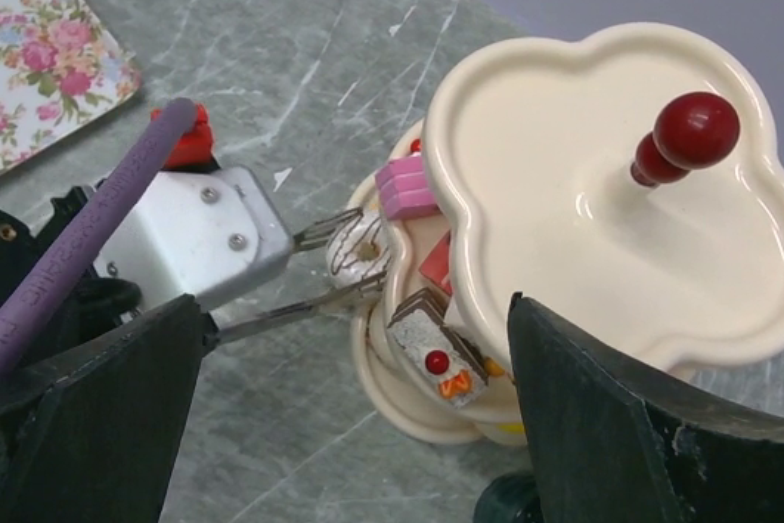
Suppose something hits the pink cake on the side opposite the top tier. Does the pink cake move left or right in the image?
Right.

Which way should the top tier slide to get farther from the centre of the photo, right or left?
Right.

